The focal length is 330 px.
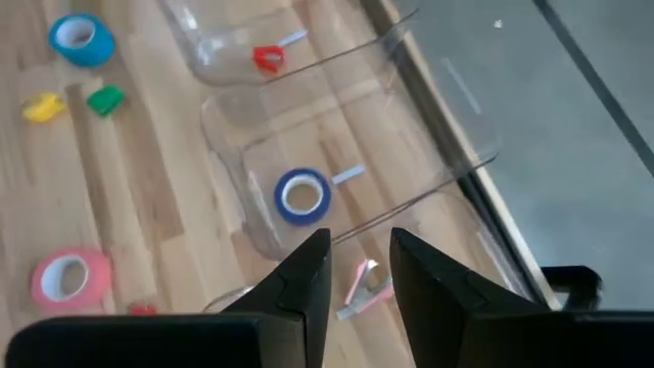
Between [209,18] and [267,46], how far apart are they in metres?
0.104

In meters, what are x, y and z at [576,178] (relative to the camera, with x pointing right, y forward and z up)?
(1.038, 1.393, 0.025)

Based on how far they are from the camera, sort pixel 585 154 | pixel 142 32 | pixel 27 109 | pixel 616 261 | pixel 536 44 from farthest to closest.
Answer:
pixel 536 44
pixel 585 154
pixel 616 261
pixel 142 32
pixel 27 109

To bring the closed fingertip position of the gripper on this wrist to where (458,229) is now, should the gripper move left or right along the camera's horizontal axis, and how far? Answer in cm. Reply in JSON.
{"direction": "right", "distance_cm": 13.9}

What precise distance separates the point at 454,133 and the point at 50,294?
469mm

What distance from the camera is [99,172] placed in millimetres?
381

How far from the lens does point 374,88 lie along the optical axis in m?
0.439

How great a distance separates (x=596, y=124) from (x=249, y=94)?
1.677 m

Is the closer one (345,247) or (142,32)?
(345,247)

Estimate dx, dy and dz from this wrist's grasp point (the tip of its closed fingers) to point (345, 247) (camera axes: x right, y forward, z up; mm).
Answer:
(4, 269, -54)

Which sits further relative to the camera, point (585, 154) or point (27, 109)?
point (585, 154)

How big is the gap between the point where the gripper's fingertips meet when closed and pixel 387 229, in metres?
0.285

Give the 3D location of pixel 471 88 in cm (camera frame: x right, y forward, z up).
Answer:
(62.4, 148.3, 43.2)

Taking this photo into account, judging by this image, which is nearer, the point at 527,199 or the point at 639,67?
the point at 527,199

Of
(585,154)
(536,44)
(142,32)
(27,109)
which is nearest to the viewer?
(27,109)

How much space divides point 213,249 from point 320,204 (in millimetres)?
130

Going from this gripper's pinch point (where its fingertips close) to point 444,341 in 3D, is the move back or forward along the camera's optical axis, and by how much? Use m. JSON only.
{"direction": "back", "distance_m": 0.043}

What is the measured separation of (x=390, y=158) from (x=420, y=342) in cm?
34.5

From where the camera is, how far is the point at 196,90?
0.420m

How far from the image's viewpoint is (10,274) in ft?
1.127

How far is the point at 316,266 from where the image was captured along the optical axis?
7.7 centimetres

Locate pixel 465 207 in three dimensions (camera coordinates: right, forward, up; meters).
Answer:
(0.161, 0.402, -0.028)

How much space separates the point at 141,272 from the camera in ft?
1.162

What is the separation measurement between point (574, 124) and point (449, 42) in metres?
0.676

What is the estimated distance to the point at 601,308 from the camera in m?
0.335

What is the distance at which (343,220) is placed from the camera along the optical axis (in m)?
0.387

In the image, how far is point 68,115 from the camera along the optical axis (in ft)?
1.303
